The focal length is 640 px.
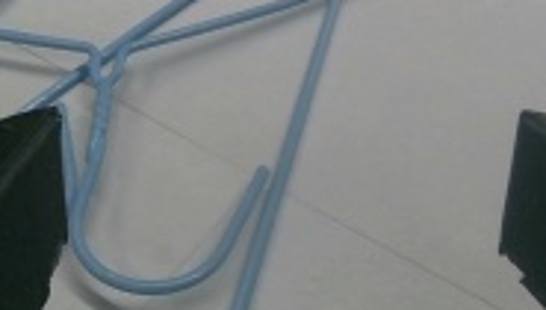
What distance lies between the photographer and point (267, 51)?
0.26 m

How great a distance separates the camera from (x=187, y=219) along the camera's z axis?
0.21 metres

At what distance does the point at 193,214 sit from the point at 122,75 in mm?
72

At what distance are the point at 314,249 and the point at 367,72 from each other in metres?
0.08

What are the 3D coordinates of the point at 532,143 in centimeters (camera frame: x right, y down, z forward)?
(3.7, -0.2, 9.4)

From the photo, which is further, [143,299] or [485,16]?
[485,16]

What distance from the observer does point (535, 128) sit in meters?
0.09

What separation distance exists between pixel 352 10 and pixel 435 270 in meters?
0.13

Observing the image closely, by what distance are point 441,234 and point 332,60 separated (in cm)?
8.5

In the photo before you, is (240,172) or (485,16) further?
(485,16)

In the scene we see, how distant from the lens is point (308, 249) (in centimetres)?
20.0

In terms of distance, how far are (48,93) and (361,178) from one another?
4.71 inches

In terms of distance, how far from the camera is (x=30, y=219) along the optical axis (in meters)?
0.08

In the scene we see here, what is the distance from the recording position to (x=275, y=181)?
0.709ft

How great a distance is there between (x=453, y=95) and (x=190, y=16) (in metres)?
0.11

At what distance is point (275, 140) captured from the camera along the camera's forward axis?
8.97 inches

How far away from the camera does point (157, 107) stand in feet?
0.78

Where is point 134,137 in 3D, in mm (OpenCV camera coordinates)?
(-50, -6, 226)

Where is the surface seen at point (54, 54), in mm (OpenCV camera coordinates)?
(-89, -41, 253)

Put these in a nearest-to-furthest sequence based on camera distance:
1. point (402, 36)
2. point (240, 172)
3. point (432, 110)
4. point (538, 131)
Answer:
1. point (538, 131)
2. point (240, 172)
3. point (432, 110)
4. point (402, 36)

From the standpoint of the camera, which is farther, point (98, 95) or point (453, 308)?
point (98, 95)

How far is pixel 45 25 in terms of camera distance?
0.26m

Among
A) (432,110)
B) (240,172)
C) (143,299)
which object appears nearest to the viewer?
(143,299)
